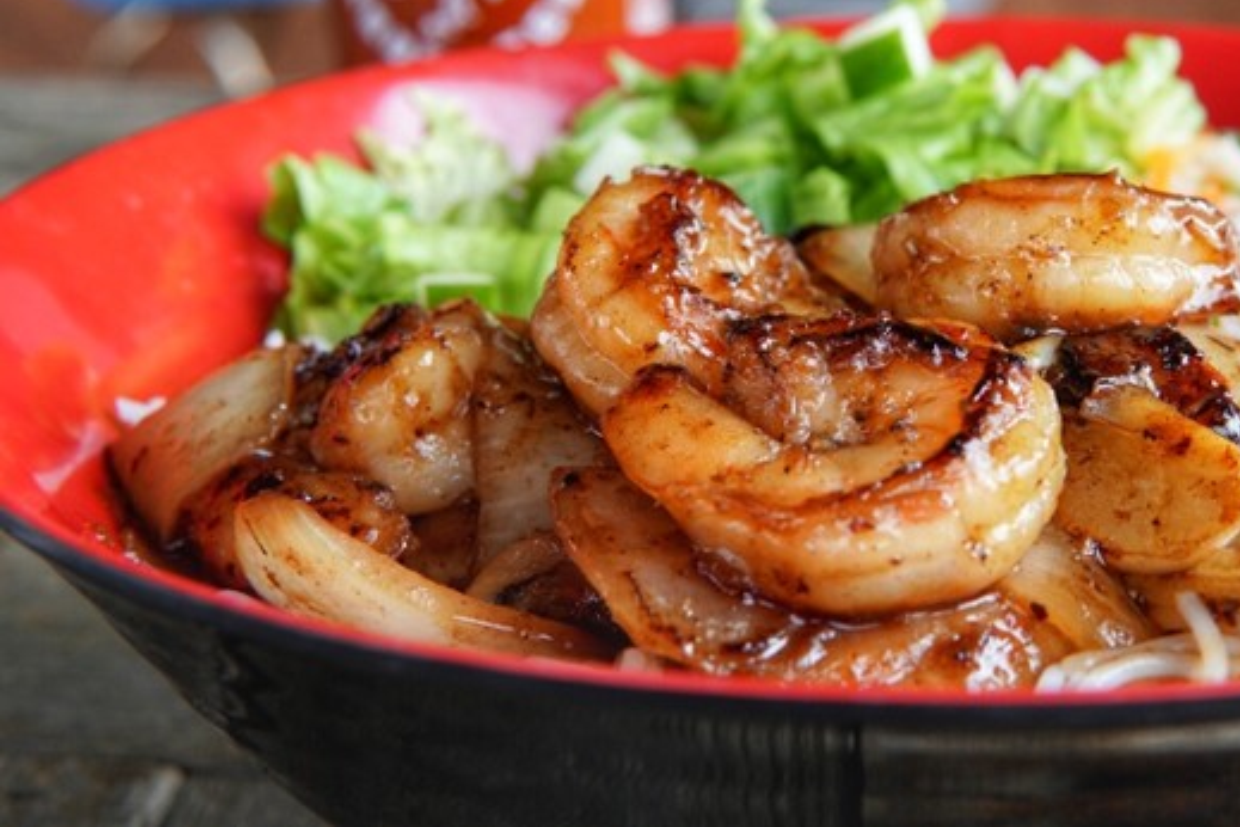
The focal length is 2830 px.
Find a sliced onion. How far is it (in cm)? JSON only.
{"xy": [378, 586], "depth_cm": 29.9}
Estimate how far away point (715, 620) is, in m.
0.28
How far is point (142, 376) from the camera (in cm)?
36.4
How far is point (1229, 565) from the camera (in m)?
0.29
